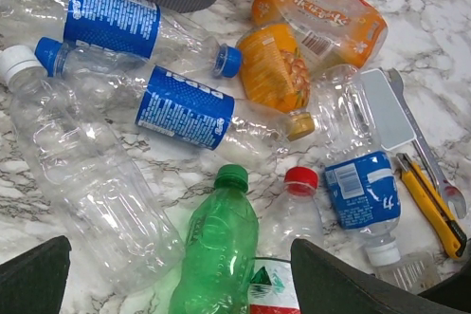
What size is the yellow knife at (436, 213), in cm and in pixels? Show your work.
True span ≈ 14.3 cm
Edges: (400, 153), (462, 254)
Span in the image = √((462 − 400)² + (254 − 153)²) = 119 px
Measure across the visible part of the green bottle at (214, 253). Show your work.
True span ≈ 5.7 cm
Edges: (186, 249), (253, 260)
Span in the image = √((253 − 186)² + (260 − 249)²) = 68 px
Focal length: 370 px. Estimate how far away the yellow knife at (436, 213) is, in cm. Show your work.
Distance = focal length × true span / span in the image = 370 × 14.3 / 119 = 44.5 cm
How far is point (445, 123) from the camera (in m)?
0.532
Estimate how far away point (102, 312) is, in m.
0.298
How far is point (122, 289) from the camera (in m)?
0.287
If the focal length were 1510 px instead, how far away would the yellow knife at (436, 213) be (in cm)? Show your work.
Distance = focal length × true span / span in the image = 1510 × 14.3 / 119 = 181.5 cm
